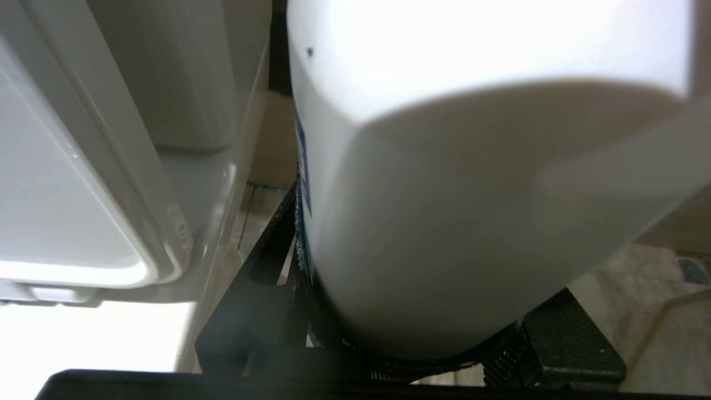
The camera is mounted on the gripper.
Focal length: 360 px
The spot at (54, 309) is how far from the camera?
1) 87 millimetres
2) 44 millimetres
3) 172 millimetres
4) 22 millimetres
3)

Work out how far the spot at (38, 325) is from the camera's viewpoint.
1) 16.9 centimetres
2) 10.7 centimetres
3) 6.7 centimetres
1)

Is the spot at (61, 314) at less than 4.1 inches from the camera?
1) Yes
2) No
2)

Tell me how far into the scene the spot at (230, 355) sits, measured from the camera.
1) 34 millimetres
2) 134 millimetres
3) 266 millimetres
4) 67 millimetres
4)

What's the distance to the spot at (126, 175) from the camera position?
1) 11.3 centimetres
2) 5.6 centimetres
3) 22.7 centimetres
1)

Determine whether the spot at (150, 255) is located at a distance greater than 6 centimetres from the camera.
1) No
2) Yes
2)

